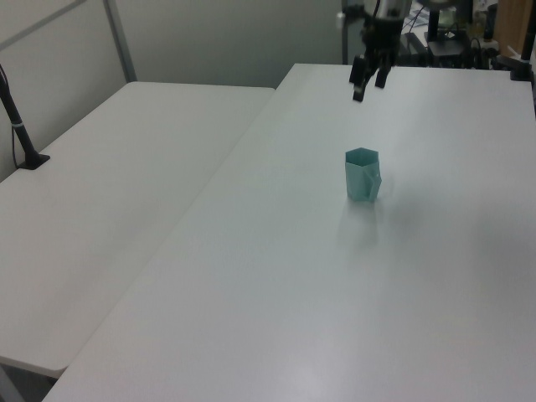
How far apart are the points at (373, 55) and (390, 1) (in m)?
0.110
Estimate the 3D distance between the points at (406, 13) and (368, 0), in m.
0.076
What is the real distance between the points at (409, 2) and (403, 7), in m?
0.016
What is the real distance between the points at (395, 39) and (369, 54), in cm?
5.6
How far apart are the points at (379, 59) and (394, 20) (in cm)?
8.0
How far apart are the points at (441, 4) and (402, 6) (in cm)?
11.9
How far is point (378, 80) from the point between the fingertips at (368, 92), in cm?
4.6
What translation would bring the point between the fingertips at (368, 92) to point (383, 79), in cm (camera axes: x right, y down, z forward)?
3.5, -3.2, 1.2
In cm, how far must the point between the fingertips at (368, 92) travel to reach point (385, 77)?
5.2
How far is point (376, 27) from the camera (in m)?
0.994
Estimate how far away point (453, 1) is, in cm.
84.1
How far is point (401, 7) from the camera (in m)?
0.952
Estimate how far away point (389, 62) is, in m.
1.075
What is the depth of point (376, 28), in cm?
98.7
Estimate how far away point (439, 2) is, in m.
0.841
